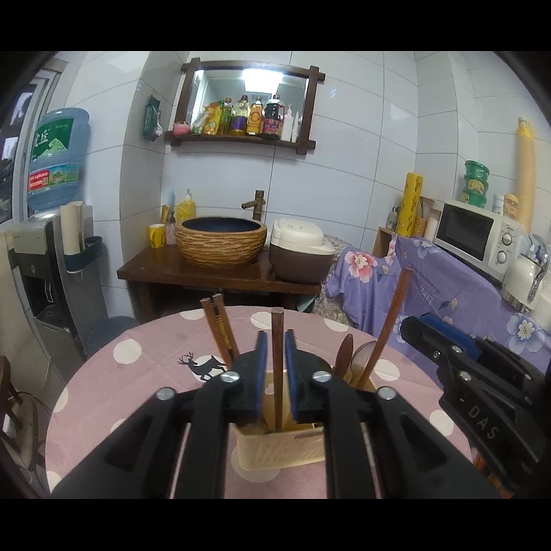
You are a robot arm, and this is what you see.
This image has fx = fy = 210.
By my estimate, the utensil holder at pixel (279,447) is 149 mm from the camera.
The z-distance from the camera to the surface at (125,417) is 216 mm.
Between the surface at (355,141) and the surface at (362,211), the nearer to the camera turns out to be the surface at (355,141).
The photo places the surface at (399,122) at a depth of 859 mm.
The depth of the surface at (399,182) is 1046 mm.
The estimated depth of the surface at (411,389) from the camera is 340 mm.
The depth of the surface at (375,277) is 740 mm.
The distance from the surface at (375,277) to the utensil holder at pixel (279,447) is 720 mm.
